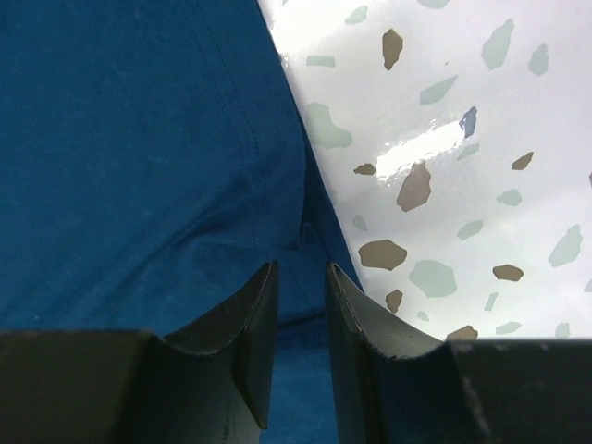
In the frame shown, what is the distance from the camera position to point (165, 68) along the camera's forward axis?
13.8 cm

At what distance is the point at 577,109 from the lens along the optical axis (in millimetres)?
134

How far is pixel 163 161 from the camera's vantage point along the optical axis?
15.4 cm

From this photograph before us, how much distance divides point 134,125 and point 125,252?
62mm

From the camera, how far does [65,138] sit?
151mm

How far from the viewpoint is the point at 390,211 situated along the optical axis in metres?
0.157

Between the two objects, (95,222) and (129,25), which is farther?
(95,222)

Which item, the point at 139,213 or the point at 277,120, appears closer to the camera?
the point at 277,120

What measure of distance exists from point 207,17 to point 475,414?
0.473 feet

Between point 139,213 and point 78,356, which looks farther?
point 139,213

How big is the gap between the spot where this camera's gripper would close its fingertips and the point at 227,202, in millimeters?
44

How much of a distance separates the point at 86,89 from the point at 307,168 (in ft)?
0.307

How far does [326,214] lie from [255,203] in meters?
0.031

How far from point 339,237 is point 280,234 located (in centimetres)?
2.6

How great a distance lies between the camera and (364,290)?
0.574ft

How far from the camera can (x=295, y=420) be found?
0.212m

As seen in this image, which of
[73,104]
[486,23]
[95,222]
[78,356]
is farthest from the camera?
[95,222]

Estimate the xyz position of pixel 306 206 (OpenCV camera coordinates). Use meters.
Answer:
(0.001, -0.009, 0.157)

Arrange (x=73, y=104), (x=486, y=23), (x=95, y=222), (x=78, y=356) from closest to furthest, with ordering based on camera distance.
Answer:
(x=78, y=356)
(x=486, y=23)
(x=73, y=104)
(x=95, y=222)

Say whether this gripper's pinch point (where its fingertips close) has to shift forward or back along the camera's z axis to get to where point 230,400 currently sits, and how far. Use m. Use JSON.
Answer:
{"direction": "back", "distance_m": 0.092}

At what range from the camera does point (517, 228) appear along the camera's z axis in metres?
0.155

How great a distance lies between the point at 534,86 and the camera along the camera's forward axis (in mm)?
132

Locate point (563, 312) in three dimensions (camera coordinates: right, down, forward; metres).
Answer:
(0.124, 0.040, 0.171)

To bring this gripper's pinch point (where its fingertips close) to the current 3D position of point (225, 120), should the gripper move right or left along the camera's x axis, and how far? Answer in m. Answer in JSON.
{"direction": "left", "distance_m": 0.030}

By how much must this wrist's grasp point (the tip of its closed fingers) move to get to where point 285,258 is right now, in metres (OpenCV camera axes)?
(-0.007, -0.004, 0.020)

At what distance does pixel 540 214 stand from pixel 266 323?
0.124 meters

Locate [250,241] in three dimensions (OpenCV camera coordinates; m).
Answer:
(-0.024, 0.006, 0.164)
